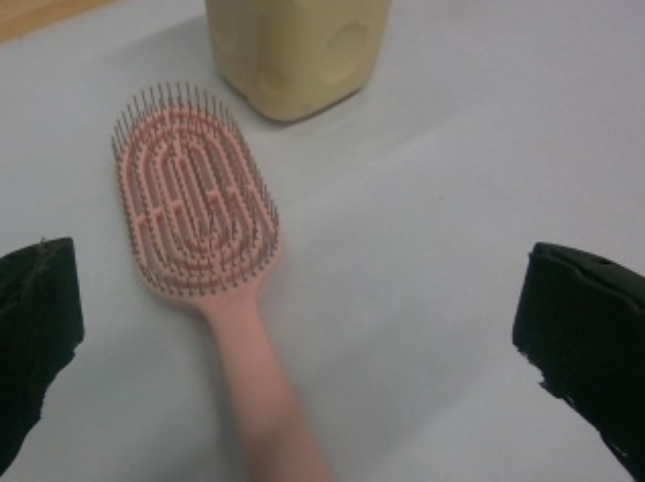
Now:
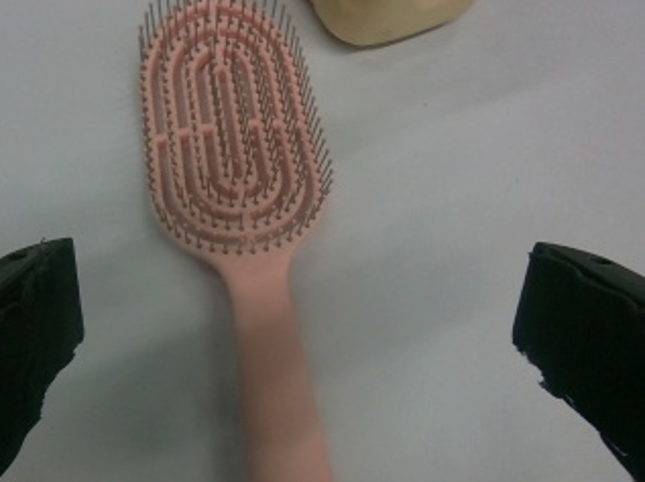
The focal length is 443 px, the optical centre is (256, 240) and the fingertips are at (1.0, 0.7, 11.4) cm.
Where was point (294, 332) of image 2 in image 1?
[270, 349]
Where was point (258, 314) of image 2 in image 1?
[236, 336]
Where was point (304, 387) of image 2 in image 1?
[284, 390]
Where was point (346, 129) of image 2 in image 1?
[290, 186]
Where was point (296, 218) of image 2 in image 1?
[257, 258]
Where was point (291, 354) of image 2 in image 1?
[269, 365]
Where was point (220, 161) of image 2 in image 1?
[190, 226]
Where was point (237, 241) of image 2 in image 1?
[210, 284]
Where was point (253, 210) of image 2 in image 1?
[220, 258]
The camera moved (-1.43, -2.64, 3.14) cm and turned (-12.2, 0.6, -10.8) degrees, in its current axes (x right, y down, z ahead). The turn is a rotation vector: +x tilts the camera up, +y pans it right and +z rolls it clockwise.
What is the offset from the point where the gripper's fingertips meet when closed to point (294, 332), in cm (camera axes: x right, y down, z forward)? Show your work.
Same point in image 1: (270, 349)
Lens distortion: small
With the camera's turn undone = (270, 349) rotated by (12.2, -0.6, 10.8) degrees = (254, 253)
Disparity in y = 253 - 332 = -79 px
Pixels from centre = 253 - 240 = 13 px
Depth = (focal length * move down - pixels from centre * move ahead) / disparity = (443 * (-2.64) - 13 * 3.14) / (-79) = (-1169.52 - 40.82) / (-79) = -1210.34 / (-79) = 15.3 cm
Right of the camera = (x - centre x) * depth / focal length = (294 - 256) * 15.3 / 443 = 1.3 cm
Down from the camera = (y - centre y) * depth / focal length = (332 - 240) * 15.3 / 443 = 3.2 cm
From the fingertips = (right, down, depth) - fingertips = (1.3, 3.2, 15.3) - (1.0, 0.7, 11.4) = (0.3, 2.5, 3.9) cm
Between the fingers? no
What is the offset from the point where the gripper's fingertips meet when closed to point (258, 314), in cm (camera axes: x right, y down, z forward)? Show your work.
Same point in image 1: (236, 336)
Lens distortion: small
With the camera's turn undone = (236, 336) rotated by (12.2, -0.6, 10.8) degrees = (223, 235)
Disparity in y = 235 - 314 = -79 px
Pixels from centre = 235 - 240 = -5 px
Depth = (focal length * move down - pixels from centre * move ahead) / disparity = (443 * (-2.64) - (-5) * 3.14) / (-79) = (-1169.52 - (-15.7)) / (-79) = -1153.82 / (-79) = 14.6 cm
Right of the camera = (x - centre x) * depth / focal length = (258 - 256) * 14.6 / 443 = 0.1 cm
Down from the camera = (y - centre y) * depth / focal length = (314 - 240) * 14.6 / 443 = 2.4 cm
From the fingertips = (right, down, depth) - fingertips = (0.1, 2.4, 14.6) - (1.0, 0.7, 11.4) = (-0.9, 1.7, 3.2) cm
Between the fingers? no
